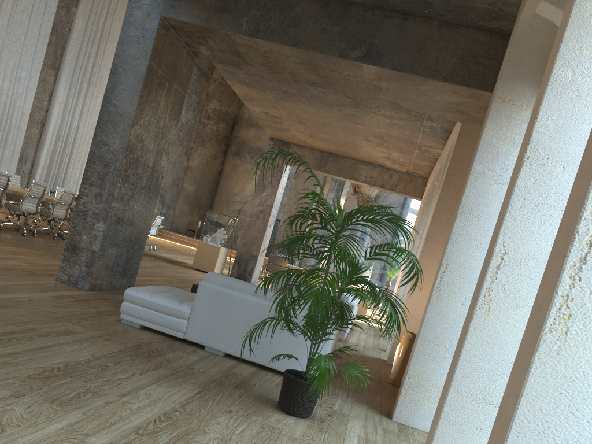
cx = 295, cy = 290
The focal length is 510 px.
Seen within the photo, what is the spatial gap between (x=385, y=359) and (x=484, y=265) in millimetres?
5200

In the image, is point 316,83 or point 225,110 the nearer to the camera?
point 316,83

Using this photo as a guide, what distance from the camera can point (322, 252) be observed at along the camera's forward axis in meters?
4.30

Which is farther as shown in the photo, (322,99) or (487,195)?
(322,99)

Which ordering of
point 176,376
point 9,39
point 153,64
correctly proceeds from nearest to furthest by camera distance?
point 176,376, point 153,64, point 9,39

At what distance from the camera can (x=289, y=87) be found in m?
8.85

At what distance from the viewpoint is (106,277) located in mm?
6288

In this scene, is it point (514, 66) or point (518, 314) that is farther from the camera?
point (514, 66)

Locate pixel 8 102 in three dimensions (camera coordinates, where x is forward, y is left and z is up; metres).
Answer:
(14.66, 8.30, 5.43)

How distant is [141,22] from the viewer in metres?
5.80

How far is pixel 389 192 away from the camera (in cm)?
1314

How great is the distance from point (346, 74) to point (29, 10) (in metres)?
13.0

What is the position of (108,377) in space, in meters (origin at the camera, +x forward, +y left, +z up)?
(3.32, 1.23, -0.57)

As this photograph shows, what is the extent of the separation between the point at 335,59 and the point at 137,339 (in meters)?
3.62

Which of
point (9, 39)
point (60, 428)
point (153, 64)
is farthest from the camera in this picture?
point (9, 39)

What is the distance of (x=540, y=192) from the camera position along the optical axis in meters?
2.25

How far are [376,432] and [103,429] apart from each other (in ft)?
6.80

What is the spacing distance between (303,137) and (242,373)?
9.10 metres

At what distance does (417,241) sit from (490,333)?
8.01m

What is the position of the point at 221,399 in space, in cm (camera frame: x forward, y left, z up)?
(353, 52, -76)

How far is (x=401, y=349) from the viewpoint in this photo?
18.8 feet

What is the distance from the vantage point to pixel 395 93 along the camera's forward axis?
19.7 feet

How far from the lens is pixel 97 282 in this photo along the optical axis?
6.14m
